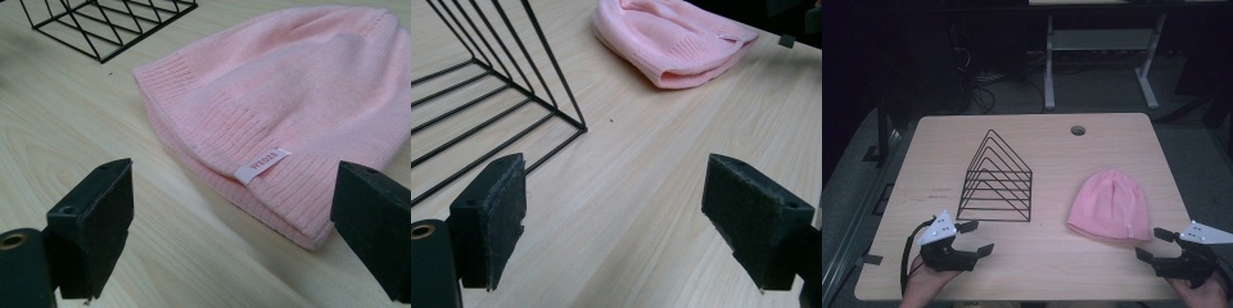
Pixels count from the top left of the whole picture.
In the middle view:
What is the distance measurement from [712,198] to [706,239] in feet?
0.354

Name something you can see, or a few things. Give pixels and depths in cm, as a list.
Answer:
- hat [672,38]: 33.5 cm

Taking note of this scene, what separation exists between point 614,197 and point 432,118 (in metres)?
0.170

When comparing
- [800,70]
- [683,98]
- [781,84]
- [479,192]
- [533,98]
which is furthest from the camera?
[800,70]

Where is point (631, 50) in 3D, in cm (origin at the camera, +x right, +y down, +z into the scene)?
(1.5, -11.2, 30.5)

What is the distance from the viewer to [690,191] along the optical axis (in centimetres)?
22.1

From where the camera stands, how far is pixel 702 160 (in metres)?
0.246

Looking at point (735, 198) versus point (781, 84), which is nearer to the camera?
point (735, 198)

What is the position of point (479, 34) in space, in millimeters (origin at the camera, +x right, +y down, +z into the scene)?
(-132, -116, 257)

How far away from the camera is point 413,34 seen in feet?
1.030

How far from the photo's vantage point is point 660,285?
0.550ft

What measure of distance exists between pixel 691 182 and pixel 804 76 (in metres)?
0.280

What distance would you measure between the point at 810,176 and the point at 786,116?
87mm

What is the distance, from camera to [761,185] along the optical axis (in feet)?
0.261

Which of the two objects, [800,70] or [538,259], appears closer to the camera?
[538,259]

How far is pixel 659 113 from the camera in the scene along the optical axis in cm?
28.3

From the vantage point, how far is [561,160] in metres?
0.220

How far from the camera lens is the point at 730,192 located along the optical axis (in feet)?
0.296
